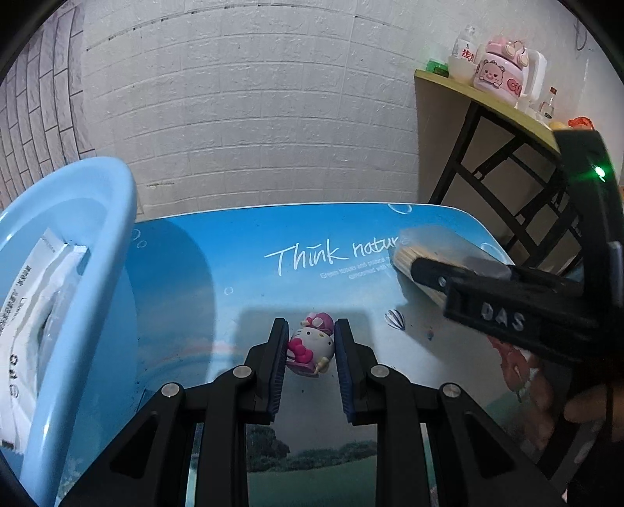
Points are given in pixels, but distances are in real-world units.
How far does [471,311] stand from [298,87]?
23.66 inches

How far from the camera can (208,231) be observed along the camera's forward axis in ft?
0.68

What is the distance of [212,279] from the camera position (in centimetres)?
17.2

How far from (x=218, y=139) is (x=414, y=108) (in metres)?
0.56

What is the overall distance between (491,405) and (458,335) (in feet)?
0.22

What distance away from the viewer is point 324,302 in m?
0.17

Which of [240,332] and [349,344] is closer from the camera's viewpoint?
[349,344]

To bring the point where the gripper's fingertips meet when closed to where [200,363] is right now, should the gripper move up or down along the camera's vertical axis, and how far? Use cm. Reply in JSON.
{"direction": "down", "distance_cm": 2.7}

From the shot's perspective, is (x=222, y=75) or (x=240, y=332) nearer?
(x=240, y=332)

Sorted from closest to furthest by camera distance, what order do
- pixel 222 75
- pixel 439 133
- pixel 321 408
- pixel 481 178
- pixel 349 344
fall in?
pixel 349 344
pixel 321 408
pixel 222 75
pixel 481 178
pixel 439 133

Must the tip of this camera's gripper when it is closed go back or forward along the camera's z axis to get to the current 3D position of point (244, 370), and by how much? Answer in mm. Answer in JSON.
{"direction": "back", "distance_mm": 53}

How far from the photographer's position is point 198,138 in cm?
51.1

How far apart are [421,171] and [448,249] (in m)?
0.70

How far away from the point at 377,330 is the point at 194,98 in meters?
0.62

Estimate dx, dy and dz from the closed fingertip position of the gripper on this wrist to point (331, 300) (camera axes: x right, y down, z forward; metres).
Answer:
(0.015, -0.009, 0.043)

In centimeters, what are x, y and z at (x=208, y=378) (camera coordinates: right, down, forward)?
(-6.1, 6.9, 12.2)

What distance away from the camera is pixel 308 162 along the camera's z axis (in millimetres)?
649

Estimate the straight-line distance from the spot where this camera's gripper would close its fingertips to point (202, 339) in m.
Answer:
0.07

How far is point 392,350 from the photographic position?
150mm

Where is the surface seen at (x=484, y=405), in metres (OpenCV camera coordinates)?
(0.129, 0.105, 0.120)

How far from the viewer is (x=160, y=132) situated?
18.22 inches

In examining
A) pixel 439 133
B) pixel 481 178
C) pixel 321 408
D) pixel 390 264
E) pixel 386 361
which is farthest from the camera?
pixel 439 133

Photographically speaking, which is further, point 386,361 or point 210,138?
point 210,138

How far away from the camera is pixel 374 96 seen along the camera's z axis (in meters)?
0.52

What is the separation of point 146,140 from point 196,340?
0.62m

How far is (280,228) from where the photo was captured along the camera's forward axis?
22.1 cm

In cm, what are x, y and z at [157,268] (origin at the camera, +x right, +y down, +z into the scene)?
(-12.9, 0.3, 17.1)
